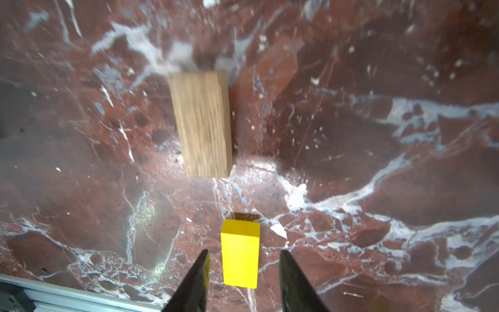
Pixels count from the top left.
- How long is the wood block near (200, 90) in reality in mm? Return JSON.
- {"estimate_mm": 58}
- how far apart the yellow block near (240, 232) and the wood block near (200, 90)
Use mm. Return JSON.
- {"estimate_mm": 99}
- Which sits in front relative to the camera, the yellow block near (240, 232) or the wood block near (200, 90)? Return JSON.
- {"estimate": "wood block"}
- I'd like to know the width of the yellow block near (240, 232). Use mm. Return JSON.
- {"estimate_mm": 29}
